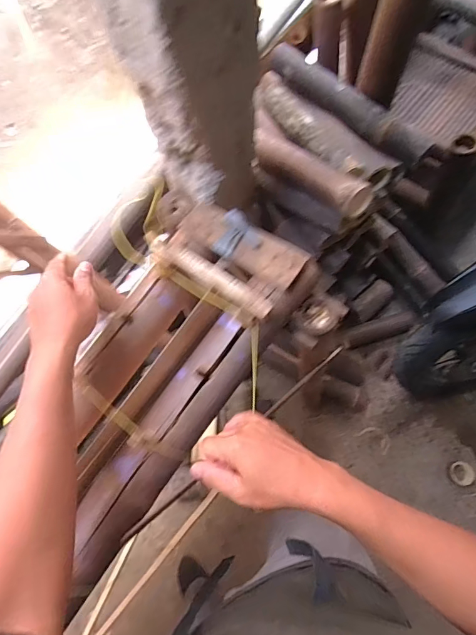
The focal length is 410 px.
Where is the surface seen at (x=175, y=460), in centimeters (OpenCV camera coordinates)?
(-7.7, 17.5, 49.5)

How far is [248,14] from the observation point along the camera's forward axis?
0.544 meters

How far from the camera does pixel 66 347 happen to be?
41.6 centimetres

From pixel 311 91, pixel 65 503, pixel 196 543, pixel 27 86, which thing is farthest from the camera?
pixel 196 543

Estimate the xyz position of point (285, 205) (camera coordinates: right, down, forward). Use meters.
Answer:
(0.112, -0.261, 0.947)

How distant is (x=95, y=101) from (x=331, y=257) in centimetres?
87.0

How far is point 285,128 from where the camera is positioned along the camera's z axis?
0.949 m

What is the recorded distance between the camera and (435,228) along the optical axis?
1.451m

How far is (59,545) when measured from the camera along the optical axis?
34.0 centimetres

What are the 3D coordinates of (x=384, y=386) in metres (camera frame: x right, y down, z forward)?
(0.518, 0.242, 1.430)

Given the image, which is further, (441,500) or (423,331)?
(441,500)

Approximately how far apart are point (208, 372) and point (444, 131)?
142.6 cm

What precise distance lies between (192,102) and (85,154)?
36.04 inches

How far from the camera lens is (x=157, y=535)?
4.399 ft

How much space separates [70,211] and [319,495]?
1.336 meters

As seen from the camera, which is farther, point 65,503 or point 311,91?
point 311,91

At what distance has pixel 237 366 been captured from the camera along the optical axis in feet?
1.719

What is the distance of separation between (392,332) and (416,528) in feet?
3.764

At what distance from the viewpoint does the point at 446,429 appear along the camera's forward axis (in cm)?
138.9

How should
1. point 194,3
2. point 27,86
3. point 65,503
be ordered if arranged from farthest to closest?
point 27,86 > point 194,3 > point 65,503

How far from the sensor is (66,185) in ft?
4.455

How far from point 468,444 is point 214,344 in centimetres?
123.2
